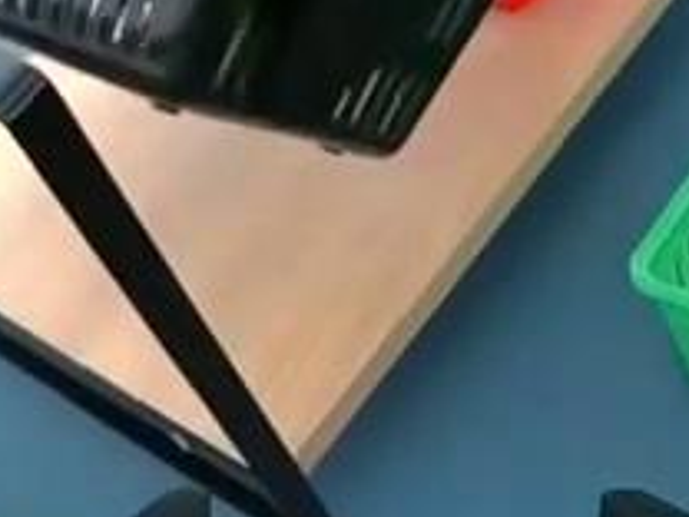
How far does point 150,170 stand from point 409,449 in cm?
12.2

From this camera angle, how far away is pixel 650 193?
357 mm

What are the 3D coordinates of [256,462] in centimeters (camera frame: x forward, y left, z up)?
(25.7, 2.2, -5.0)

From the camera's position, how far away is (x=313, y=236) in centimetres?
31.6

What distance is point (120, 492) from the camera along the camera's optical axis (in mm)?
334

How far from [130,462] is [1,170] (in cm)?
11.2

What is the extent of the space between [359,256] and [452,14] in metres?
0.104

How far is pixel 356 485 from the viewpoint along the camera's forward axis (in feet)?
1.037

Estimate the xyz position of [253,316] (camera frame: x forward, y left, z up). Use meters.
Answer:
(0.303, 0.026, -0.017)

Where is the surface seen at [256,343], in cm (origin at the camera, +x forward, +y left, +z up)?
(29.7, 2.5, -2.4)

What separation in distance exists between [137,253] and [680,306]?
0.450 feet

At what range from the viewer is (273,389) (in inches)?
11.27

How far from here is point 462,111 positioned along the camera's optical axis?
1.091 feet

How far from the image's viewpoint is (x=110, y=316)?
0.317 meters

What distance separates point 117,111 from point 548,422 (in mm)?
180

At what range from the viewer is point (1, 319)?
0.337 m

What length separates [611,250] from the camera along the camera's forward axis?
0.347 metres

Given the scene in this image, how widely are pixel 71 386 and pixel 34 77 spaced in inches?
8.32
